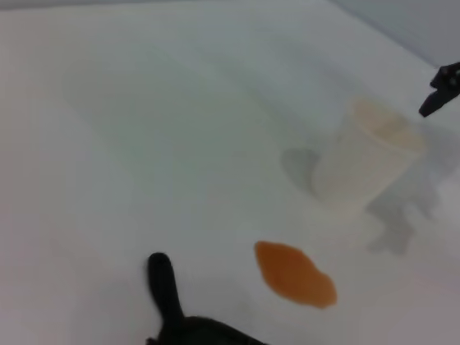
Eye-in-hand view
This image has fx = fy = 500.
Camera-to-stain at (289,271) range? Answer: 348 millimetres.
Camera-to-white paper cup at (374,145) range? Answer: 372 millimetres.
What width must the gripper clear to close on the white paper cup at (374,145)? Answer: 56 millimetres.
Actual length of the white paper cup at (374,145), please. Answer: 96 millimetres.
